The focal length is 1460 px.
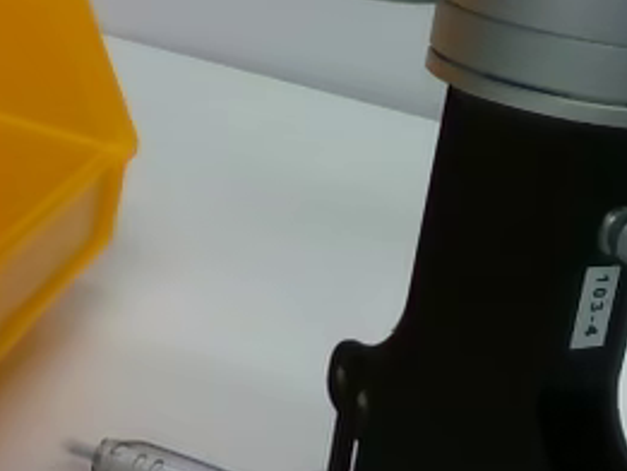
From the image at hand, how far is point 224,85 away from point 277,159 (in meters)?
0.107

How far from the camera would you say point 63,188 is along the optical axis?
1.485ft

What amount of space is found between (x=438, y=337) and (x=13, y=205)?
251 mm

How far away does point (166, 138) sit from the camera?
0.698 meters

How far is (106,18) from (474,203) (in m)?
0.591

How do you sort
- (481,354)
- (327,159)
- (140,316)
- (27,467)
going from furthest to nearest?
(327,159) → (140,316) → (27,467) → (481,354)

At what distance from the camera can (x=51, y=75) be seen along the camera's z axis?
19.51 inches

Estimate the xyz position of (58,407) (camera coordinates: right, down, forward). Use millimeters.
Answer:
(-79, 53, 456)

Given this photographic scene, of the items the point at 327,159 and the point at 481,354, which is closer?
the point at 481,354

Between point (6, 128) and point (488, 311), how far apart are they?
0.263m

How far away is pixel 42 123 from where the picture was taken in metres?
0.503

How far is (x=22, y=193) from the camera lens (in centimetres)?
50.5

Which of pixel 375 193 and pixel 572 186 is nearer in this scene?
pixel 572 186

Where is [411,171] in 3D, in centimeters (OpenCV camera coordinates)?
(4.9, -3.2, 72.4)

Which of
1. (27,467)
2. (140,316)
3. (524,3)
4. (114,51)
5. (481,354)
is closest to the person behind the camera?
(524,3)

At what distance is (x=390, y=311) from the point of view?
0.569 metres

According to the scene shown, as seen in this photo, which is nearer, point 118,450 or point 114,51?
point 118,450

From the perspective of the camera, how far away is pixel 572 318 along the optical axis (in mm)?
279

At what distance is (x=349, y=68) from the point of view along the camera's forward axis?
82.4 cm

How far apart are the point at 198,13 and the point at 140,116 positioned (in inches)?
5.11

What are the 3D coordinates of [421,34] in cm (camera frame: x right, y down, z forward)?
(6.0, -11.2, 81.0)

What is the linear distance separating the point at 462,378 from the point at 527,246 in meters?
0.033

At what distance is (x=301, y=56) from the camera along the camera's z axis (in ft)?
2.712
